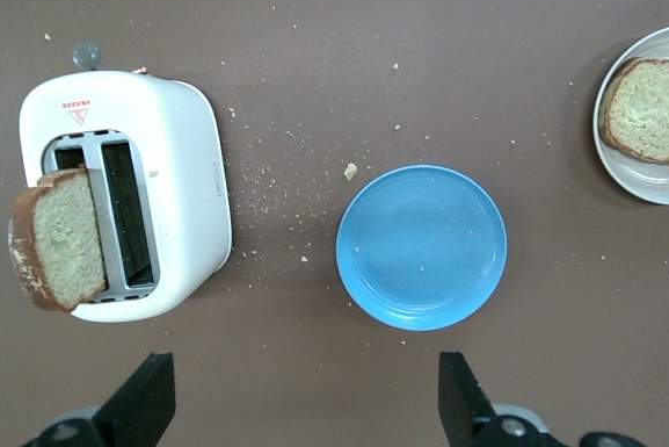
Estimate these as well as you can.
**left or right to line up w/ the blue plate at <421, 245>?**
Right

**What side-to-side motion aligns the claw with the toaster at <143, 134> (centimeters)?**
15.3 cm left

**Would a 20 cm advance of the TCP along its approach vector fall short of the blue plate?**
Yes

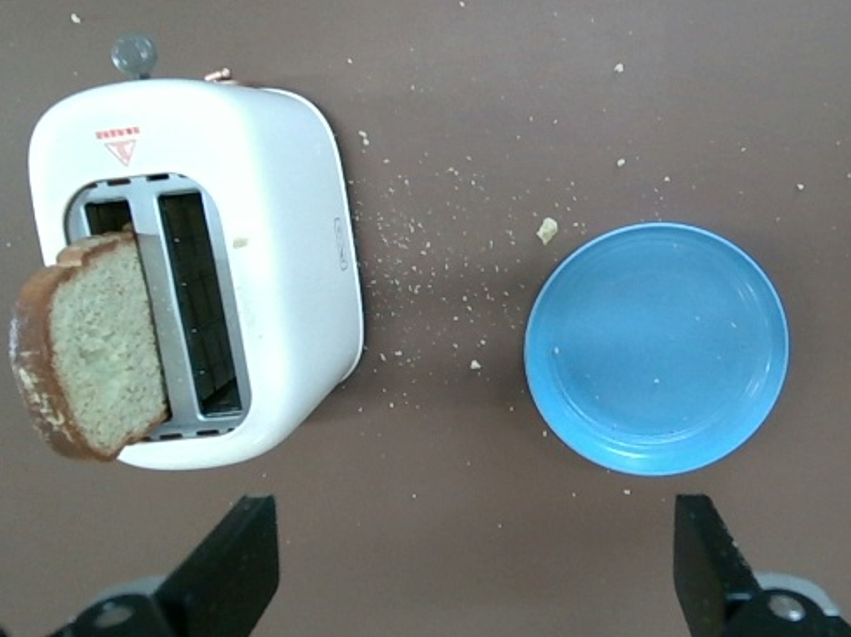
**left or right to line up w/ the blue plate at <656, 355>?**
Right

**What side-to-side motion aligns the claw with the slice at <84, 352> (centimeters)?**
20.2 cm left

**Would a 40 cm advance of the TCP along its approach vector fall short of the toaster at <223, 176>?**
No

